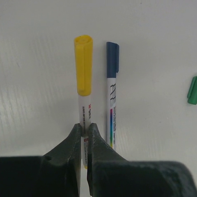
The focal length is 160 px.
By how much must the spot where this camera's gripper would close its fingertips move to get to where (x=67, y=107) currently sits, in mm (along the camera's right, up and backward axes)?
(-24, 16, -32)

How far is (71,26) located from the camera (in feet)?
0.576

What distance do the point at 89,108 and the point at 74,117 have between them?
6.0 centimetres

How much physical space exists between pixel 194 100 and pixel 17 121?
0.739 feet

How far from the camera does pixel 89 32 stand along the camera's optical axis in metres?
0.182

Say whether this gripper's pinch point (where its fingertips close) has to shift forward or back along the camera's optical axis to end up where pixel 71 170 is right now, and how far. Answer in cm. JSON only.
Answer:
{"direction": "back", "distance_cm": 7.6}

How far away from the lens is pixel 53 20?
0.170m

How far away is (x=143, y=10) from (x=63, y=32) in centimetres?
10.4

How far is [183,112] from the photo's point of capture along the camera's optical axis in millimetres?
226

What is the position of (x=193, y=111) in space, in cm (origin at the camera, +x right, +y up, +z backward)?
(13.6, -1.9, -23.1)

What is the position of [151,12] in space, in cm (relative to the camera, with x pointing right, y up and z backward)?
(6.6, 10.9, -20.2)

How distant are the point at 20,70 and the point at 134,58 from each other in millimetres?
133

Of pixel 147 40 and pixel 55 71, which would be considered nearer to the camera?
pixel 55 71

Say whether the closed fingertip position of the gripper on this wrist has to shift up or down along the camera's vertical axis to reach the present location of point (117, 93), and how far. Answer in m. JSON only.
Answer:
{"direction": "up", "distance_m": 0.032}

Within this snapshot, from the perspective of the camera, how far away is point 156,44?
0.680 feet

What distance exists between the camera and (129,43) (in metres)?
0.196

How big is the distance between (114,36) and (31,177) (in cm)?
18.3

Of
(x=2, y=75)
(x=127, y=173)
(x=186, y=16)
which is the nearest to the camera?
(x=127, y=173)

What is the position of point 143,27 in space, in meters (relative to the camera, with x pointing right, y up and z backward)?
(0.057, 0.089, -0.200)

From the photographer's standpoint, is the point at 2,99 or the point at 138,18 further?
the point at 138,18

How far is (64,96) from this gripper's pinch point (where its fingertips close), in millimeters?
50

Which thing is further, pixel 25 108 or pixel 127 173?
pixel 25 108

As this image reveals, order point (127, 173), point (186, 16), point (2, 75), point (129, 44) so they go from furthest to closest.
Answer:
point (186, 16)
point (129, 44)
point (2, 75)
point (127, 173)

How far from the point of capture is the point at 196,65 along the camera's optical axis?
0.746 ft

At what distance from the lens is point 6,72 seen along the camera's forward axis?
0.160 metres

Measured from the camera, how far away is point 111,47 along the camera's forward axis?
0.181m

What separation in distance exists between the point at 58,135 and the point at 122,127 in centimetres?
7.9
